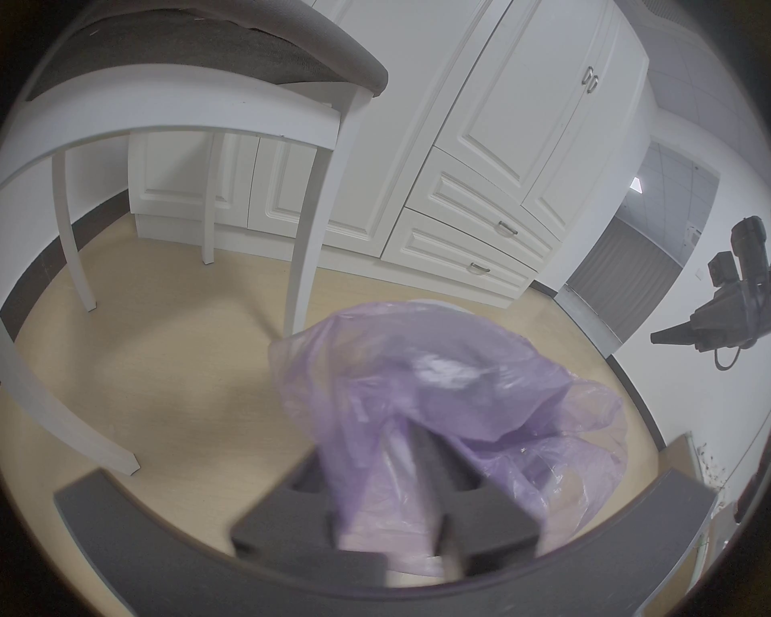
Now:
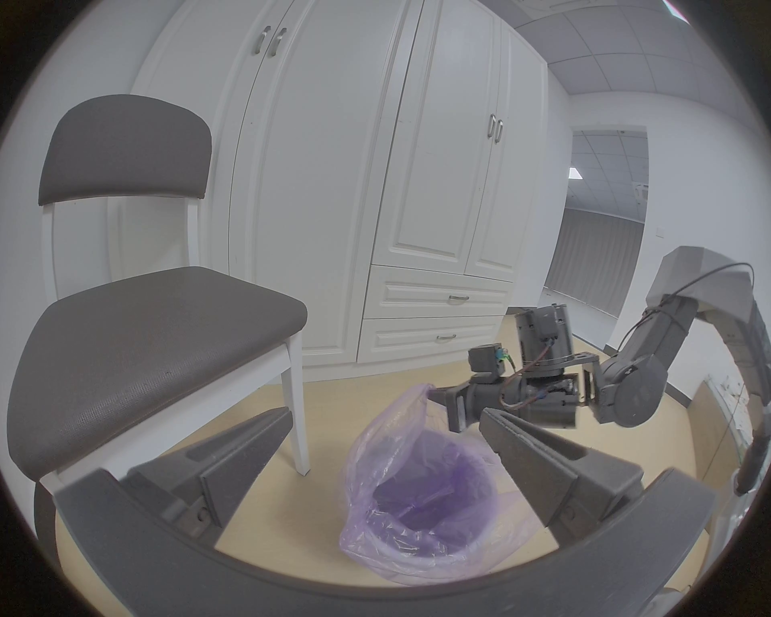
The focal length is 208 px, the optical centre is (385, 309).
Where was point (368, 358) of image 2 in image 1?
[394, 259]
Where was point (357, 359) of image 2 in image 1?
[382, 255]
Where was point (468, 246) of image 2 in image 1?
[534, 176]
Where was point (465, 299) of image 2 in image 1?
[513, 233]
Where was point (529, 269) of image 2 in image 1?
[565, 251]
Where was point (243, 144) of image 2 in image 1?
out of view
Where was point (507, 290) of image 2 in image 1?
[552, 248]
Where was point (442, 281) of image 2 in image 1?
[498, 201]
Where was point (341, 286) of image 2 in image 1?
[392, 157]
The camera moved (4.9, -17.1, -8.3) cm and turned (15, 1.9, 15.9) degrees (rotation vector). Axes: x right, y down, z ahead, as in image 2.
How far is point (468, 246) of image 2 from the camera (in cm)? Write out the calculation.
Match in image 1: (534, 176)
Lens distortion: too large to triangulate
Depth by eye ≈ 75.0 cm
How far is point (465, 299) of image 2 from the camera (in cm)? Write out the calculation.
Match in image 1: (513, 233)
Lens distortion: too large to triangulate
Depth by eye ≈ 84.1 cm
